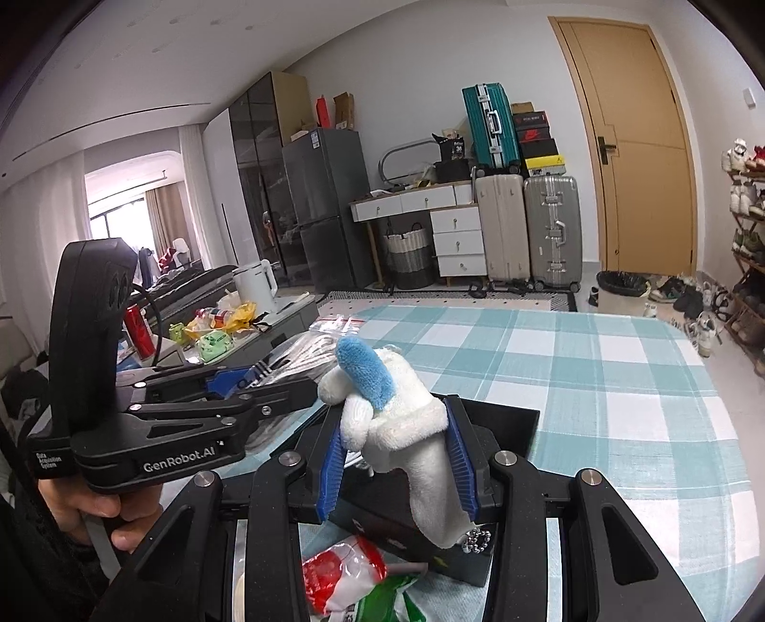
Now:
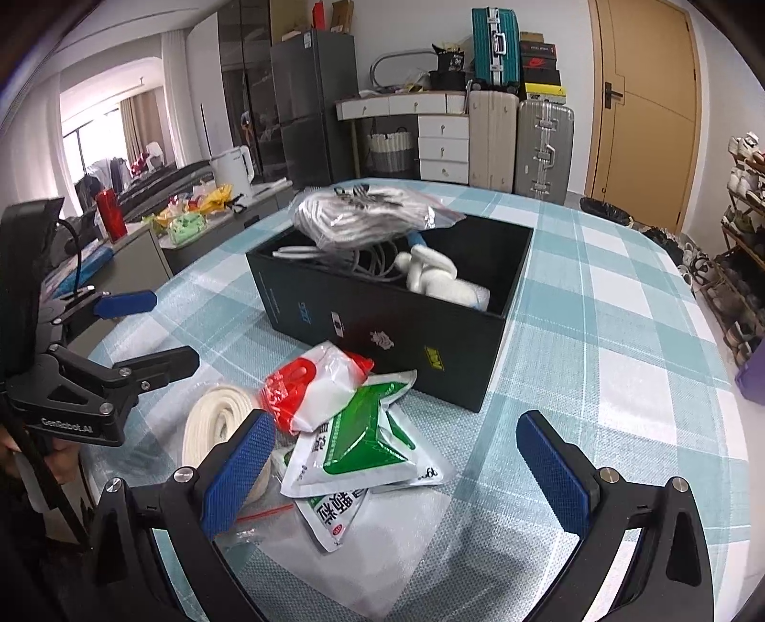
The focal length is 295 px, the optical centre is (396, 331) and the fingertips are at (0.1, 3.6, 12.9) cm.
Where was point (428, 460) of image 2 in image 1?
out of view
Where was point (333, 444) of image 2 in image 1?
[359, 621]
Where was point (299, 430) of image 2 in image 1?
[331, 610]
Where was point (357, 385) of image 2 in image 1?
[377, 582]
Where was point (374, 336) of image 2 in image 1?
[389, 540]
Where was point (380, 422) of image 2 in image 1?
[396, 607]
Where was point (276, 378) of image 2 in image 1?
[309, 568]
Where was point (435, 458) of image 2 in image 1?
out of view
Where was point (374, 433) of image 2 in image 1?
[391, 619]
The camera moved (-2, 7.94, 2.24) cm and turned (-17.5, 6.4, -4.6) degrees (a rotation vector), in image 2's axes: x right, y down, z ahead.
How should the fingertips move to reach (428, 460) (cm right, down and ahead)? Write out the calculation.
Same point in image 1: out of view, so can't triangulate
Depth by eye ~ 13.7 cm
Right of the camera ~ 1.6 cm
Down from the camera ~ 6.5 cm
From the fingertips = (right, down, depth) - fingertips = (1.6, 6.5, 13.7) - (0.1, 3.6, 12.9) = (1.5, 2.9, 0.8) cm
Would closing now pinch that exact spot? no
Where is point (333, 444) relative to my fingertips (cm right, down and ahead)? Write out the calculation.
Same point in image 1: (359, 621)
Lens distortion: too large to triangulate
Depth by eye ~ 13.1 cm
Right of the camera ~ -3.0 cm
Down from the camera ~ 5.4 cm
From the fingertips = (right, down, depth) - fingertips = (-3.0, 5.4, 13.1) - (0.1, 3.6, 12.9) = (-3.1, 1.8, 0.2) cm
Would closing now pinch that exact spot? maybe
